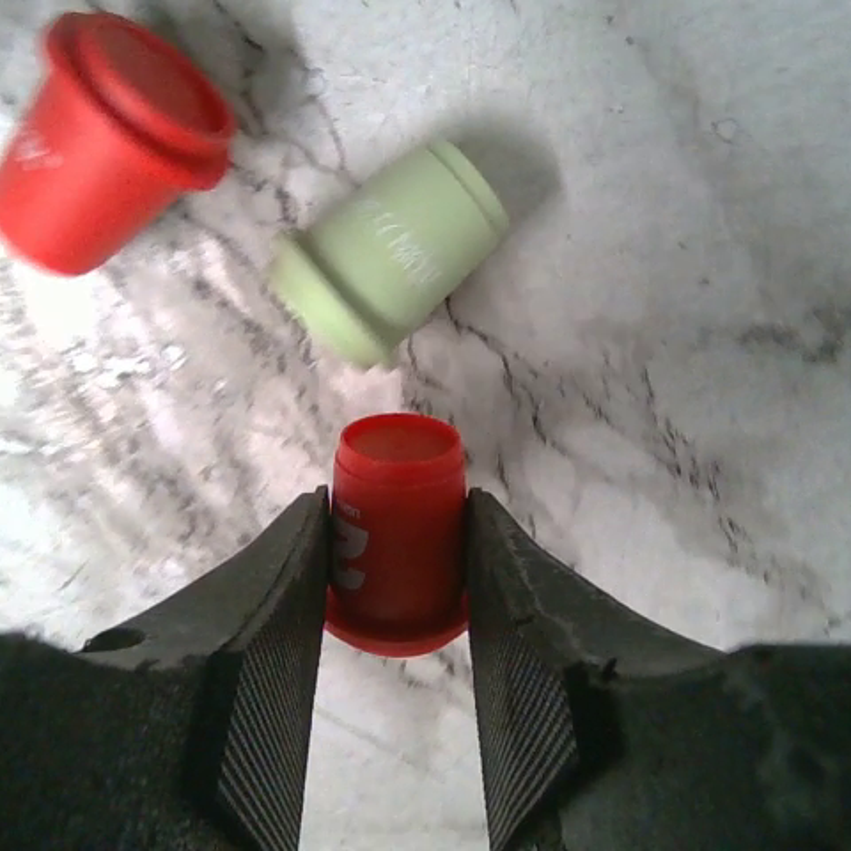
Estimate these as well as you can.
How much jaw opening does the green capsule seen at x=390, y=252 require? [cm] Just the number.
3.0
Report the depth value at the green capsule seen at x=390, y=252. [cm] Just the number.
13.3
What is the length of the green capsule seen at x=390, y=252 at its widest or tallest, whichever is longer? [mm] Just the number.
45
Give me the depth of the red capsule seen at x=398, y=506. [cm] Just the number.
12.7
